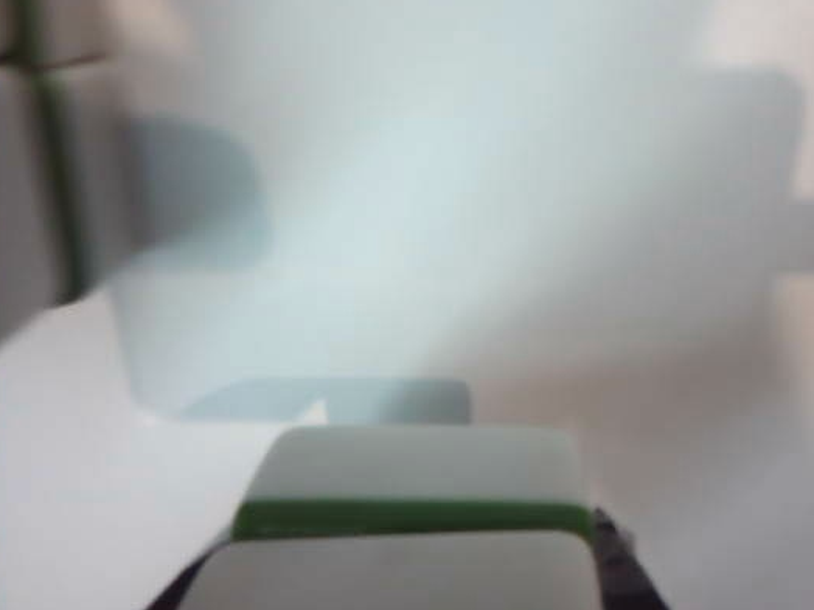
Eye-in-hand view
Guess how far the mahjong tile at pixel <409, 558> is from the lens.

Somewhere near 0.076 metres.

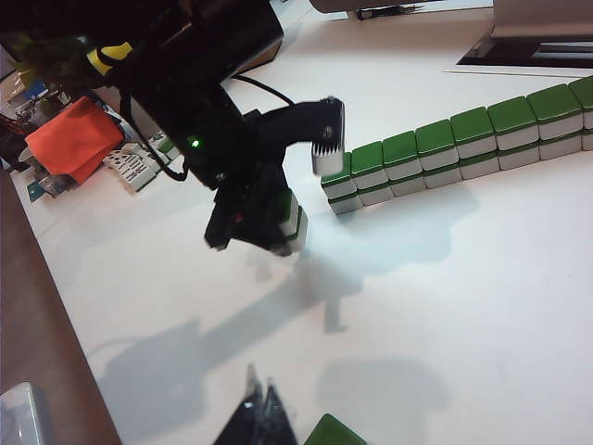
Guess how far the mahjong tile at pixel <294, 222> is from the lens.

Somewhere near 0.368 metres.

